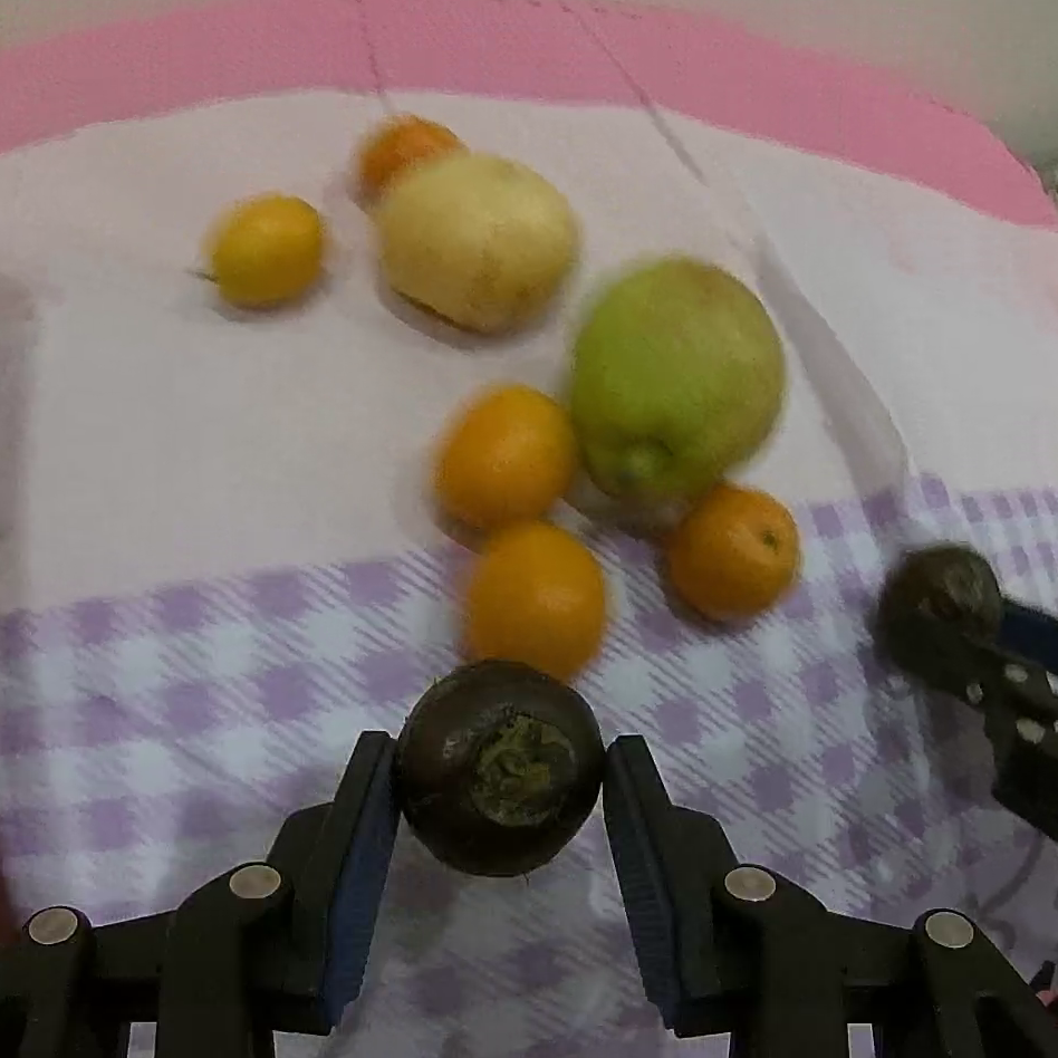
The physical width of the dark brown round fruit near (x=498, y=752) comes out to 3.4 centimeters.
